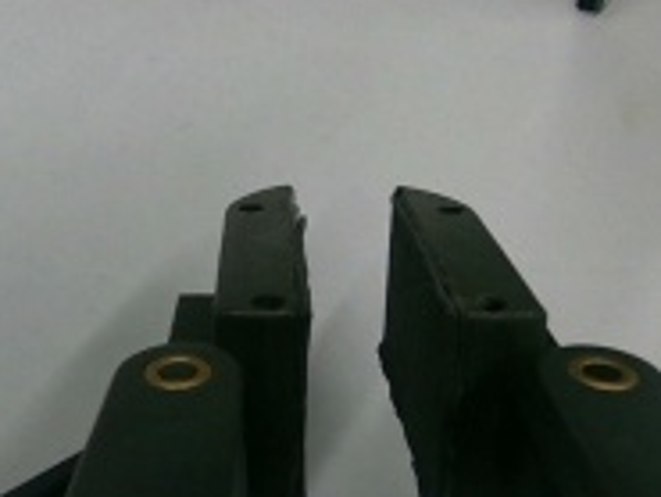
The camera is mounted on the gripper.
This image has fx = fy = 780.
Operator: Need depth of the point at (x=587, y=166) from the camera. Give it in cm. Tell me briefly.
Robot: Roughly 15.1 centimetres from the viewpoint.
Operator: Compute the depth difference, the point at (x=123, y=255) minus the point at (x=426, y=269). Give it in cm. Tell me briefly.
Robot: The point at (x=123, y=255) sits 3.4 centimetres further back.
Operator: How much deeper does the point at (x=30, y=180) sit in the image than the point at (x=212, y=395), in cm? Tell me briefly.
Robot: Estimated 5.6 centimetres.
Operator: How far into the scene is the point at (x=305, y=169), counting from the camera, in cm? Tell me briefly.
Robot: The point at (x=305, y=169) sits about 13.8 centimetres away.
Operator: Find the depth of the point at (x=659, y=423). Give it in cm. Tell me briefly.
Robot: Maybe 6.9 centimetres.
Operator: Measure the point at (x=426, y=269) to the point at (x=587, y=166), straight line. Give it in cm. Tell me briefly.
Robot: It comes to 7.5 centimetres.
